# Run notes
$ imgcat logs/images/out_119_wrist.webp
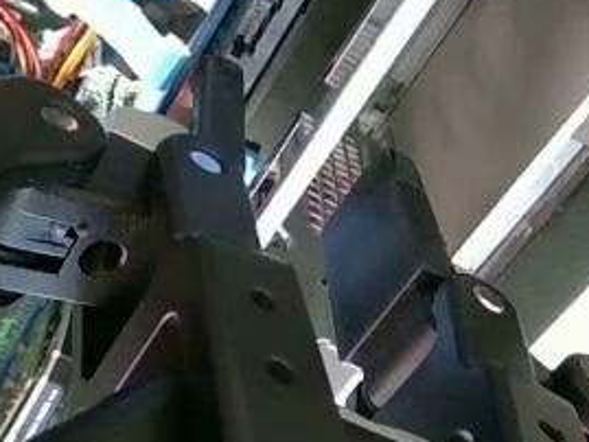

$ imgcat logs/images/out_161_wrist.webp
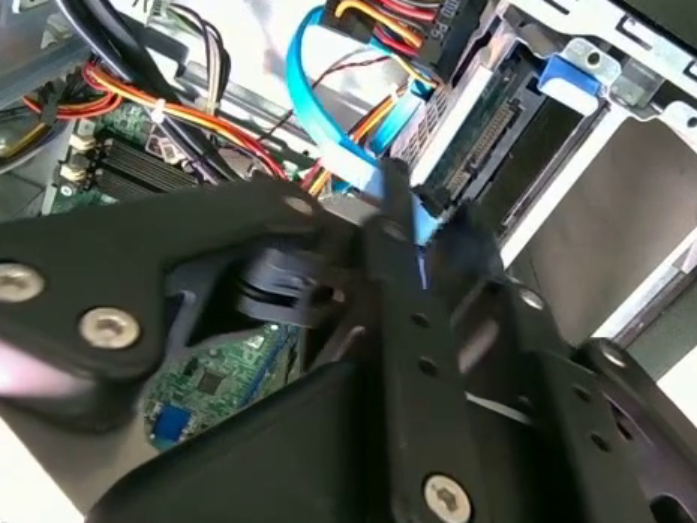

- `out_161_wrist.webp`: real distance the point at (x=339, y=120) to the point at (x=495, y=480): 27.9 cm
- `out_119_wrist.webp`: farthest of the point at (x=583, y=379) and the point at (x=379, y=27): the point at (x=379, y=27)
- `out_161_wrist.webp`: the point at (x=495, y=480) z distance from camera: 7.9 cm
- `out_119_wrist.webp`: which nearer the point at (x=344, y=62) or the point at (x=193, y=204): the point at (x=193, y=204)
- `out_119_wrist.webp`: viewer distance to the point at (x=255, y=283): 9.3 cm
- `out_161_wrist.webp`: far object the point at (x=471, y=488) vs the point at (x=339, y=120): the point at (x=339, y=120)
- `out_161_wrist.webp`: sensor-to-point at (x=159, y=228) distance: 9.0 cm
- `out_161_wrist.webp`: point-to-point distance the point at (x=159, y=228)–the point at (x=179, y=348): 2.2 cm
